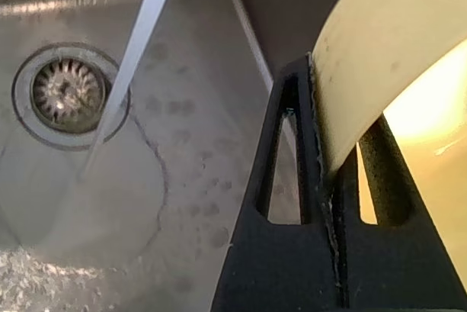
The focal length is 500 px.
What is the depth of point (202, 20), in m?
0.600
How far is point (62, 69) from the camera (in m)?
0.513
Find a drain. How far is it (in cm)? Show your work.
Position in the image: (63, 78)
Edges: (42, 142), (76, 43)
Apparent size = √((76 − 42)² + (142 − 43)²) = 105 px
Actual size ≈ 11.1 cm
Depth = focal length × actual size / apparent size = 500 × 11.1 / 105 = 52.9 cm
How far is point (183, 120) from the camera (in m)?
0.554
